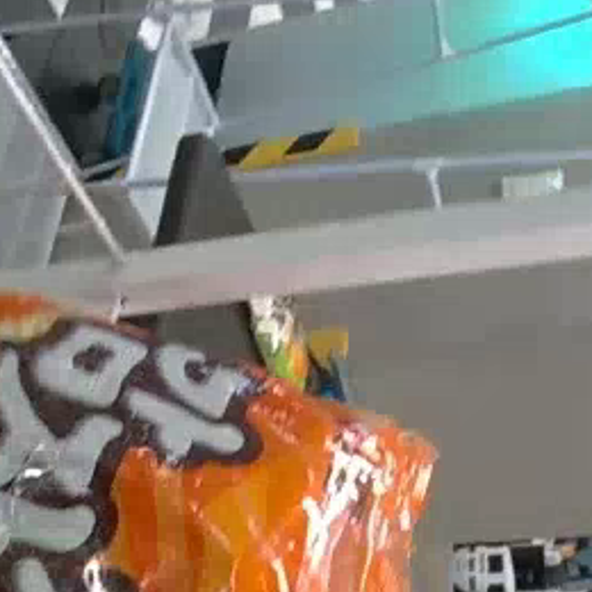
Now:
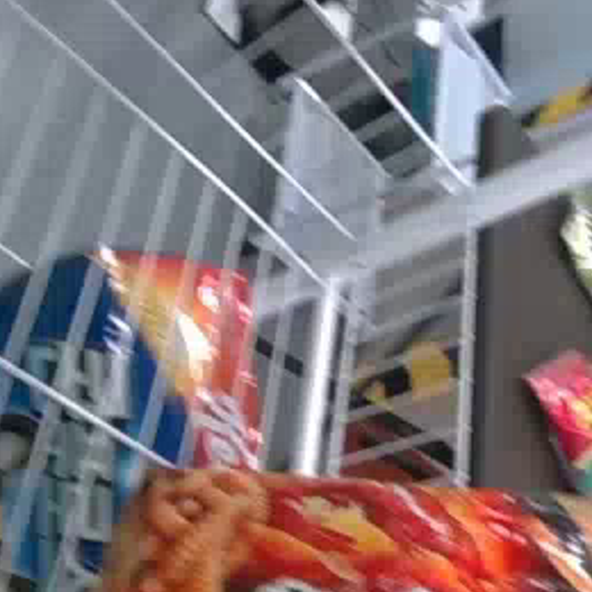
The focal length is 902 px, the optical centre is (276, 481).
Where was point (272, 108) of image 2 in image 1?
out of view
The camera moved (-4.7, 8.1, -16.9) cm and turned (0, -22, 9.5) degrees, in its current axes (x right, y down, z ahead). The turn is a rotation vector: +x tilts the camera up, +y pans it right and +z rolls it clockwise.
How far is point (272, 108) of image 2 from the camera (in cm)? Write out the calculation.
Match in image 1: out of view, so can't triangulate
Depth: about 226.4 cm
